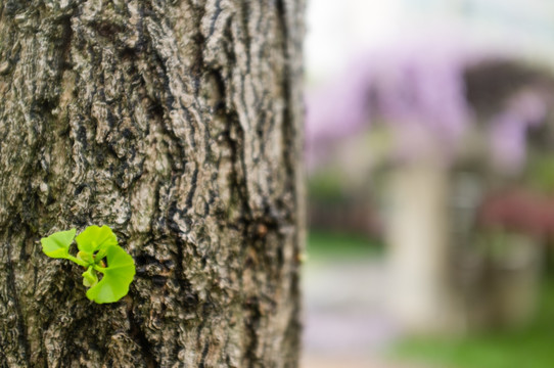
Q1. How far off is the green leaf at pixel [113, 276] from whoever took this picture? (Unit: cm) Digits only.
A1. 50.4

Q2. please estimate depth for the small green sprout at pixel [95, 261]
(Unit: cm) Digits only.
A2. 50.3

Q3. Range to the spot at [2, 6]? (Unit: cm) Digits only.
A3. 54.1

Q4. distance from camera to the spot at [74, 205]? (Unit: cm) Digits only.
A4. 52.2

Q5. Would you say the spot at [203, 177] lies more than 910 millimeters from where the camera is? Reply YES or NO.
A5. NO

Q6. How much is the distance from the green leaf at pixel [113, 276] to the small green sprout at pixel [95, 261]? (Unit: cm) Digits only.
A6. 1.3

